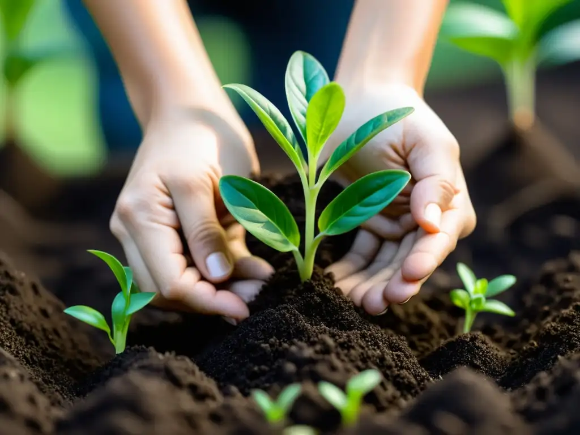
[request] The small sprout seen at (315, 133) width (cm)?
[reply] 13.8
[request] the depth at the small sprout seen at (315, 133) (cm)?
[reply] 75.2
